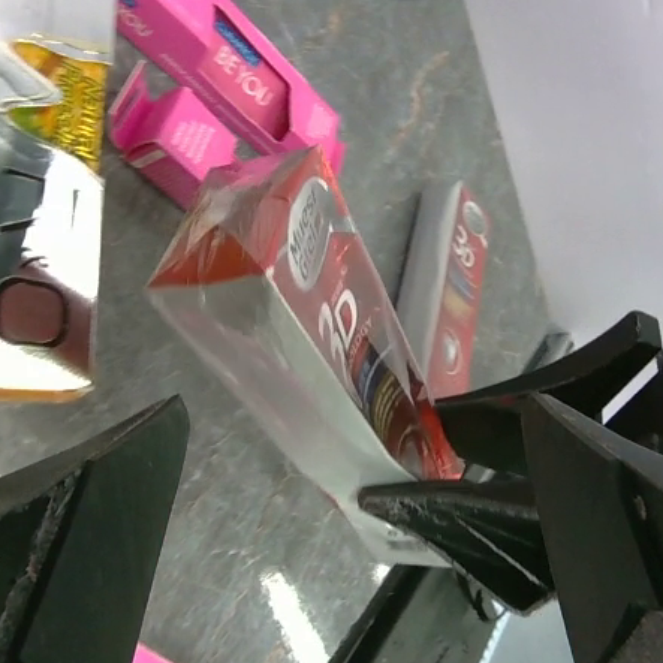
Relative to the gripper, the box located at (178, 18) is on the left.
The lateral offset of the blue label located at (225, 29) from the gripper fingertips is 7 cm to the left.
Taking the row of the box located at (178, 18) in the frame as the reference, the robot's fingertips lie below it.
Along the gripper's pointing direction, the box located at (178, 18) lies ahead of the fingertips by 21 cm.
